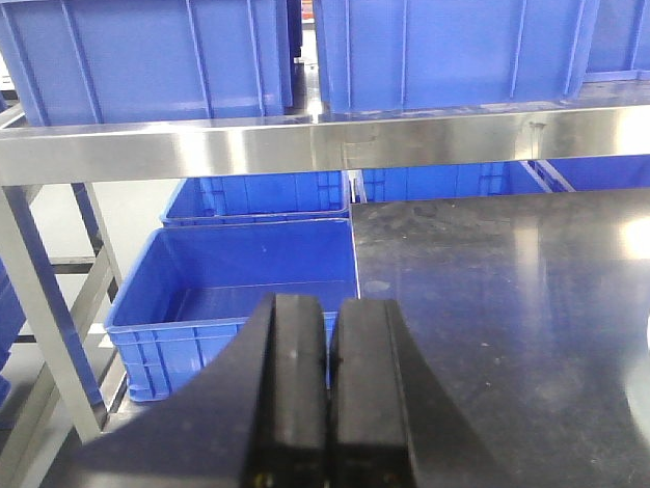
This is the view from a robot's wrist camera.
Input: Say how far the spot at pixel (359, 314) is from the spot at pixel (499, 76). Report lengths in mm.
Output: 589 mm
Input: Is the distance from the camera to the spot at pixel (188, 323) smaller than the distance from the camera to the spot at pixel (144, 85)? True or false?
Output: false
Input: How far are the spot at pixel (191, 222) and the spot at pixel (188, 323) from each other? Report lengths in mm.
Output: 343 mm
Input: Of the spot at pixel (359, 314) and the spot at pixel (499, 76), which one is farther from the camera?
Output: the spot at pixel (499, 76)
